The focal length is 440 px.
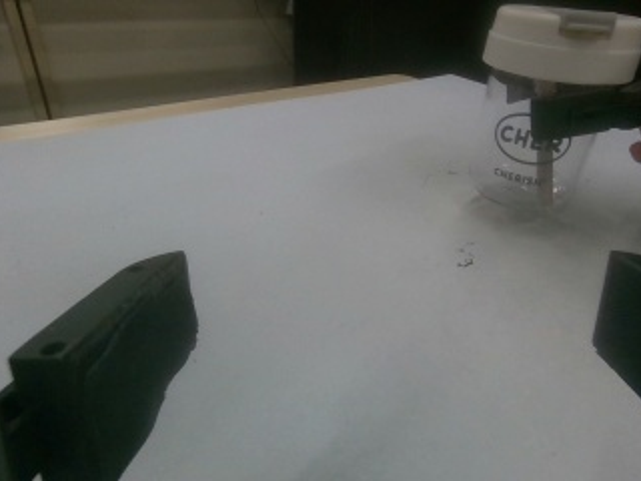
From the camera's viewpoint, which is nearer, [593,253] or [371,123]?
[593,253]

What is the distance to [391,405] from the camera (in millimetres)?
169

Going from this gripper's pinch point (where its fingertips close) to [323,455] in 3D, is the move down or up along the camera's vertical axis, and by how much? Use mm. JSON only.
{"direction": "down", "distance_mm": 67}

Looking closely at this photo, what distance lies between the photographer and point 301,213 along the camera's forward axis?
291 millimetres

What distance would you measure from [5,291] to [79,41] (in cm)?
141.7

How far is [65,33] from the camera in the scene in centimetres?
131.6

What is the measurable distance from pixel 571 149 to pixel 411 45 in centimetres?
96.6

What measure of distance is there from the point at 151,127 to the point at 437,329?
31.1 centimetres

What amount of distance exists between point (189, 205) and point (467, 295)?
18.3cm

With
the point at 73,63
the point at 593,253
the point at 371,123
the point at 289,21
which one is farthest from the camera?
the point at 289,21

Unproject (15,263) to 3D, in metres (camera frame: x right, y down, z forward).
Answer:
(-0.157, 0.012, 0.233)

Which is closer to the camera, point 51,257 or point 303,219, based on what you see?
point 51,257

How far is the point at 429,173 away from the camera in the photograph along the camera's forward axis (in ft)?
1.167

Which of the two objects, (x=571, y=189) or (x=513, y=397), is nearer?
(x=513, y=397)

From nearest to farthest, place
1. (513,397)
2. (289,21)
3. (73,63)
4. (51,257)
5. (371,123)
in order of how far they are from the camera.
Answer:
(513,397) < (51,257) < (371,123) < (73,63) < (289,21)

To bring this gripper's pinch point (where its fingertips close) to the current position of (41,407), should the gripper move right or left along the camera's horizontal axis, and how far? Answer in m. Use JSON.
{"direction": "left", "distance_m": 0.055}

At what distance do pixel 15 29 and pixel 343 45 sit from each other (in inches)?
35.85

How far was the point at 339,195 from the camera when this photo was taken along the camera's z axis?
1.028 feet

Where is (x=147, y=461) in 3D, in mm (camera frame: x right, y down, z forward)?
(-57, 74, 148)

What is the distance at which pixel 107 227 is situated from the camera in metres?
0.263

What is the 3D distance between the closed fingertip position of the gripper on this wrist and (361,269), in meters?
0.130

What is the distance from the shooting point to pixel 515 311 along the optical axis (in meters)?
0.220

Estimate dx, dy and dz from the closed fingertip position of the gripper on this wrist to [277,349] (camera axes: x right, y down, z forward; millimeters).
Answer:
(-35, 39, 76)

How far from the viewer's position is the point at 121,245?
0.823ft

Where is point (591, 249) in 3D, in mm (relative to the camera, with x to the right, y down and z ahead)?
(179, 6, 275)

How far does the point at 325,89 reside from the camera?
63.2cm

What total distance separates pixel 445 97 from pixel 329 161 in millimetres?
264
